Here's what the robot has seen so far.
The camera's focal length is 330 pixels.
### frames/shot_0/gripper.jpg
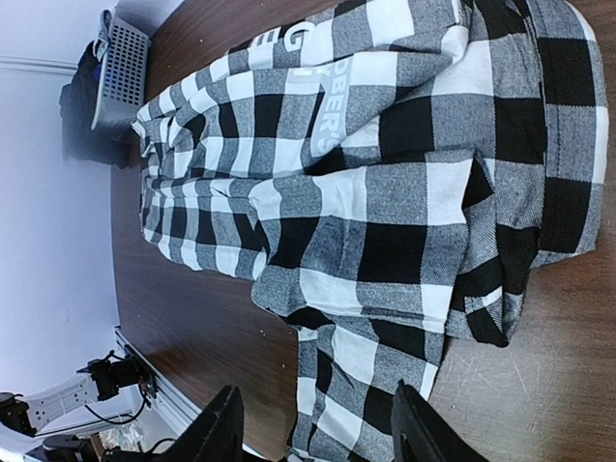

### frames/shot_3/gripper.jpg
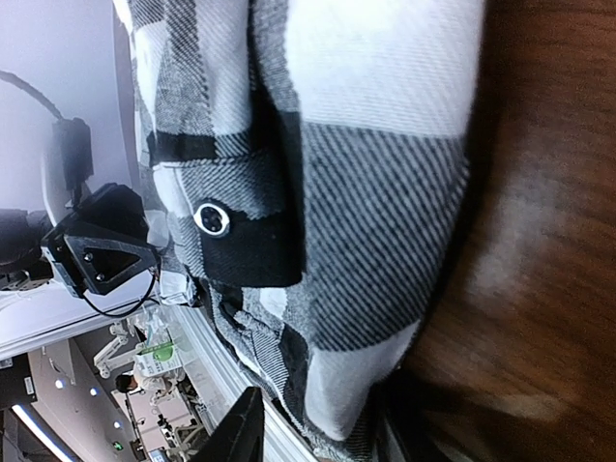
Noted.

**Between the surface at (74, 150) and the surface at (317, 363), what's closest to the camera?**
the surface at (317, 363)

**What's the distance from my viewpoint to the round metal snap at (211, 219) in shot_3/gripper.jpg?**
3.6 in

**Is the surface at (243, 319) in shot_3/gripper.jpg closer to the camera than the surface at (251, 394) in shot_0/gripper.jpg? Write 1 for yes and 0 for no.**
1

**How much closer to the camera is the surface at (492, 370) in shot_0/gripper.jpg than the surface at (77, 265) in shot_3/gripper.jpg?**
1.9 in

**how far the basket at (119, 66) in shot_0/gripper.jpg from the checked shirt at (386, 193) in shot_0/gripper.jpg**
22.6 in

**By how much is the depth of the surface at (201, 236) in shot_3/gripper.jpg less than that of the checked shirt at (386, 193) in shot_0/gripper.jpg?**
4.0 in

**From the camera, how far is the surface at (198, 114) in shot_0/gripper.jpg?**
13.7 in

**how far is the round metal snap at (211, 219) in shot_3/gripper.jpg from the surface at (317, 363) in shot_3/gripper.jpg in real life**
1.9 in

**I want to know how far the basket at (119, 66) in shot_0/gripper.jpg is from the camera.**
19.4 in

